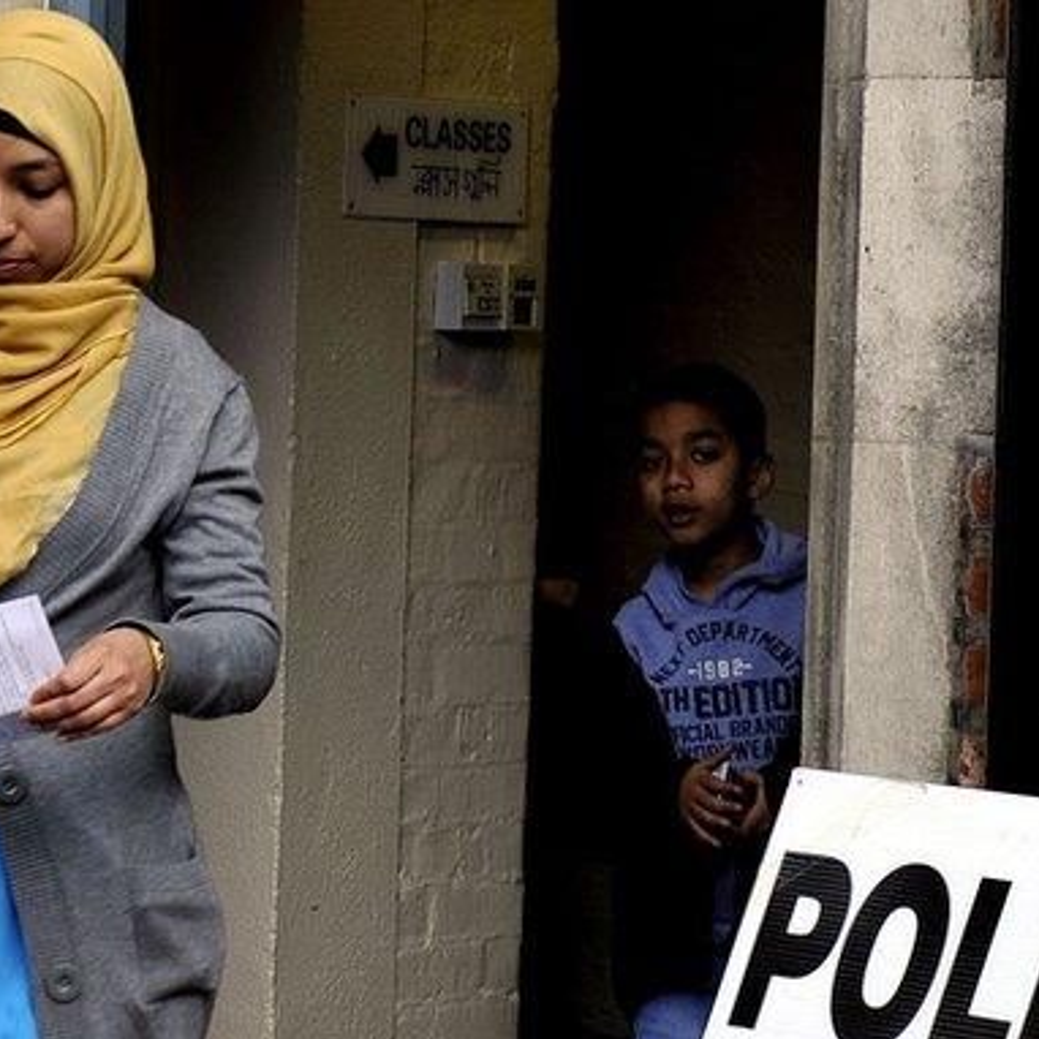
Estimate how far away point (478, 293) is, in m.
7.191
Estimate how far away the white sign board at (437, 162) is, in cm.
710.5
